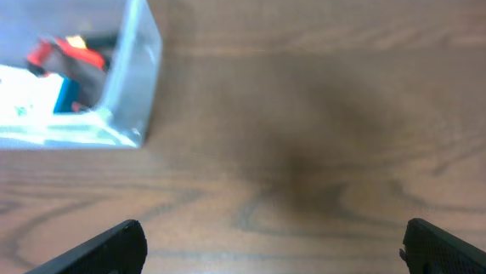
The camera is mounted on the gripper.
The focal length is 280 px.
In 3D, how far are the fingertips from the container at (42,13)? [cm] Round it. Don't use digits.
forty-three centimetres

